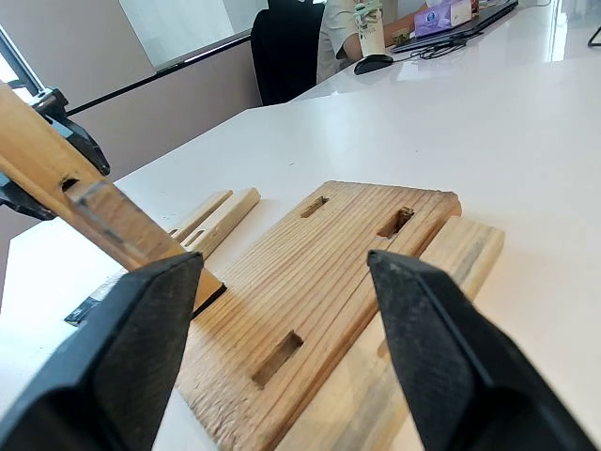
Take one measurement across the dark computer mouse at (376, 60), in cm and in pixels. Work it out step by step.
Actual span ≈ 8.9 cm
Endpoints: (354, 68), (389, 57)
Span in pixels = √((389 − 354)² + (68 − 57)²) = 37 px
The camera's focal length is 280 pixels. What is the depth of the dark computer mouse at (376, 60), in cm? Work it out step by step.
Distance from the camera = focal length × actual span ÷ span in pixels = 280 × 8.9 ÷ 37 = 67.4 cm
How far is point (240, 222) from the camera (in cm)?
32.4
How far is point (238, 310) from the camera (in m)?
0.181
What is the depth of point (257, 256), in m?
0.220
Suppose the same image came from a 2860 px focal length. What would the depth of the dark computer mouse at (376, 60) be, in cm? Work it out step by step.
Distance from the camera = focal length × actual span ÷ span in pixels = 2860 × 8.9 ÷ 37 = 687.9 cm
